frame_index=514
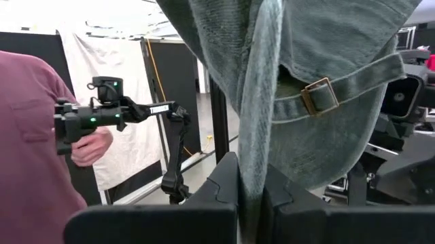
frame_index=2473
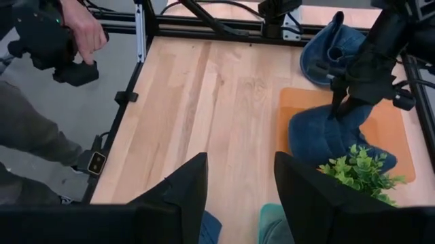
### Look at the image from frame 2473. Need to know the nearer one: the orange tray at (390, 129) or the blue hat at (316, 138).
The blue hat.

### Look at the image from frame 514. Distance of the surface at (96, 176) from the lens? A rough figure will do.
7 ft.

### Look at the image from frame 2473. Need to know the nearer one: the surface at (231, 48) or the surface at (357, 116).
The surface at (357, 116).

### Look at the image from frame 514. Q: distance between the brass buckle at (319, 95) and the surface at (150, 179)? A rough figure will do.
10 ft.

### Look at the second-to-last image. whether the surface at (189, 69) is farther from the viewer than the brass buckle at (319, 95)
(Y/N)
Y.

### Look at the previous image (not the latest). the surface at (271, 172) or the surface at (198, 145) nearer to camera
The surface at (271, 172).

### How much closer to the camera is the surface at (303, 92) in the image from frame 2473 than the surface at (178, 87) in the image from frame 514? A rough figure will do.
8 ft.

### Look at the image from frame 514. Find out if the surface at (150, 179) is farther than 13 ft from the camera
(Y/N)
N.

